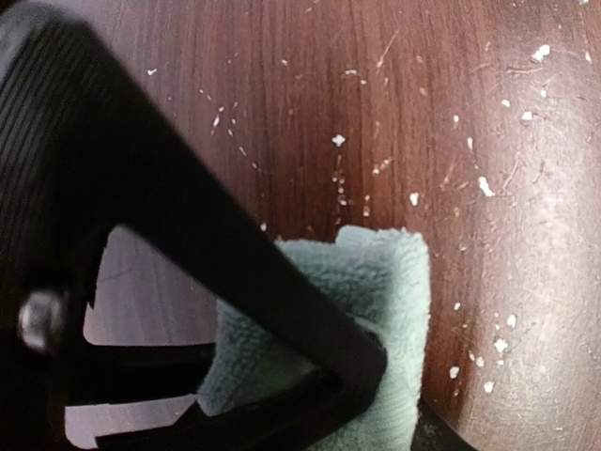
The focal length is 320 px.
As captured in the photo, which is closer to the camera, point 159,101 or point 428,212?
point 428,212

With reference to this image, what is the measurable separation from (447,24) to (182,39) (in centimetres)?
11.1

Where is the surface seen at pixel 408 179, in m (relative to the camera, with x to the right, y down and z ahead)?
(0.029, -0.016, 0.087)

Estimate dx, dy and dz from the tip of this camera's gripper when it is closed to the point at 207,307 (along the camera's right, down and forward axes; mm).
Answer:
(-43, -23, 29)

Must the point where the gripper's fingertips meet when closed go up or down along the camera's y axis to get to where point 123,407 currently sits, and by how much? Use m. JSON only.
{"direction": "down", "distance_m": 0.064}

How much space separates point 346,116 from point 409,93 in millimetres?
21

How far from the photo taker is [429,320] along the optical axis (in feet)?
0.288

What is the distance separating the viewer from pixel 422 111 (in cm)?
8.3

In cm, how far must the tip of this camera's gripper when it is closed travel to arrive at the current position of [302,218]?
5.9

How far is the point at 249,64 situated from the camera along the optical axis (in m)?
0.104

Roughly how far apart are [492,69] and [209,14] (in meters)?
0.114

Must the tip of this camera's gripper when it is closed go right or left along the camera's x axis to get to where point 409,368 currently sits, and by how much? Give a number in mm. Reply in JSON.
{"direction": "right", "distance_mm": 26}

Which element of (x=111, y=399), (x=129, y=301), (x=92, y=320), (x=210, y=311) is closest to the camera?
(x=111, y=399)

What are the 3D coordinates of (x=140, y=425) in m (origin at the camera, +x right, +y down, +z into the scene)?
(-0.110, 0.125, 0.161)

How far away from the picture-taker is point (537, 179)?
0.235ft

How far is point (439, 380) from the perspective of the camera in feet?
0.288

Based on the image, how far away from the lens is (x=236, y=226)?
34mm

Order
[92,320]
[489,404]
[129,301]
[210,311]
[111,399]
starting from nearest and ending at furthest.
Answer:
[111,399], [489,404], [210,311], [129,301], [92,320]

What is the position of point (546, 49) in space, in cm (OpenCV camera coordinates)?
(7.1, -5.5, 6.5)

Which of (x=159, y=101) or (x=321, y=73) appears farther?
(x=159, y=101)

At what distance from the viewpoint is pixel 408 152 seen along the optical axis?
0.086 metres

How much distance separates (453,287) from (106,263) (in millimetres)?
169

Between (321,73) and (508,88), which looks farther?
(321,73)

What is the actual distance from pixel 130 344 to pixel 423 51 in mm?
191

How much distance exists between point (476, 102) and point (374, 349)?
0.237 feet

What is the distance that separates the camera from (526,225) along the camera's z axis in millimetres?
74

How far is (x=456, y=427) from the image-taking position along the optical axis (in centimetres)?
8.6
